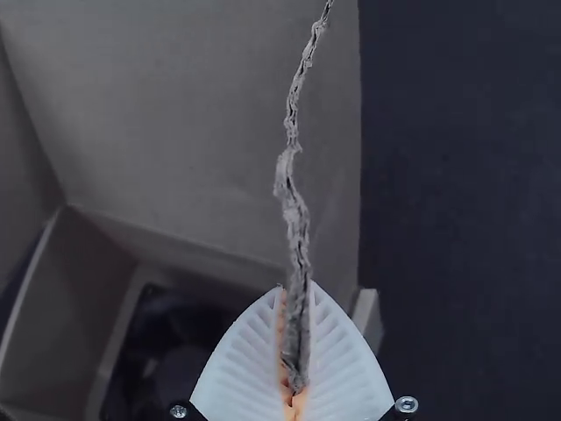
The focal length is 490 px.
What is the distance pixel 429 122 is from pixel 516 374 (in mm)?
184

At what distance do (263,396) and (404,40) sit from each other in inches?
13.18

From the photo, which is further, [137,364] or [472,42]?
[472,42]

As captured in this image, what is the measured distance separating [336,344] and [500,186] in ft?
0.71

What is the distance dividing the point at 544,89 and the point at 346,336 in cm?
30.1

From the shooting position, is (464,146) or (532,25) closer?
(464,146)

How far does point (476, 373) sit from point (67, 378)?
24.8 cm

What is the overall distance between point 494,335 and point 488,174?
0.11 metres

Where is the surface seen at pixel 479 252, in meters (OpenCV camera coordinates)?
(0.117, 0.019, 0.273)

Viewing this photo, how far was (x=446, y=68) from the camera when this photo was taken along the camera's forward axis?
343 mm

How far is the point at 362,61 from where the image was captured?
14.34 inches

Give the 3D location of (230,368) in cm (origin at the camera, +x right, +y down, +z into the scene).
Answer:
(-1.4, 3.7, 11.6)

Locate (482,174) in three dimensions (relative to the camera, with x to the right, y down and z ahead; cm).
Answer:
(12.9, -3.0, 29.6)

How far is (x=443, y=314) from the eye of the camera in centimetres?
26.2

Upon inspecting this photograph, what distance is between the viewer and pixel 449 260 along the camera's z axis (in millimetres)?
276

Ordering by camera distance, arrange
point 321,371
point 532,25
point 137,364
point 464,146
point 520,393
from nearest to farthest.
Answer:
point 321,371
point 520,393
point 137,364
point 464,146
point 532,25

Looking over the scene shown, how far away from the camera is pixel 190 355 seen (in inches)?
10.29

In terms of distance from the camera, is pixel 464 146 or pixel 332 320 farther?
pixel 464 146

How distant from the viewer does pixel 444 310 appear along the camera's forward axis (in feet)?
0.86

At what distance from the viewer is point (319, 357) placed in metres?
0.12

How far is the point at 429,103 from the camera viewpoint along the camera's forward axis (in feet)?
1.09

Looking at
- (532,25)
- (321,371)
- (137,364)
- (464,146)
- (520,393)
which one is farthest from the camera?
(532,25)

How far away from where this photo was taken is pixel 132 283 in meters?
0.31
